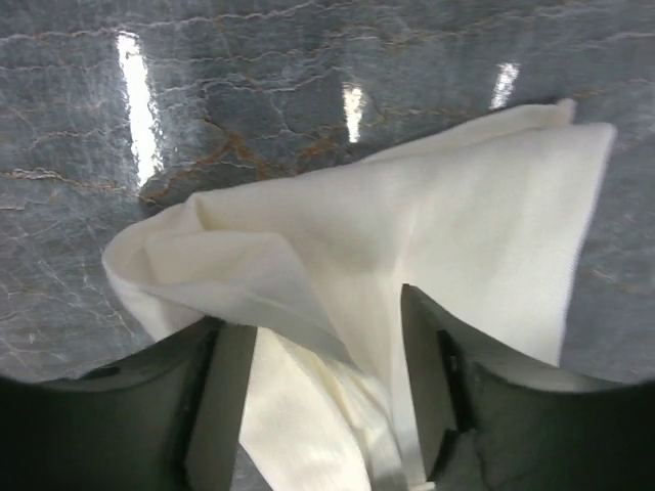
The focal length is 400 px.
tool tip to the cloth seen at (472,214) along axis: 1.1 in
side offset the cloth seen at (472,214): Right by 2.2 in
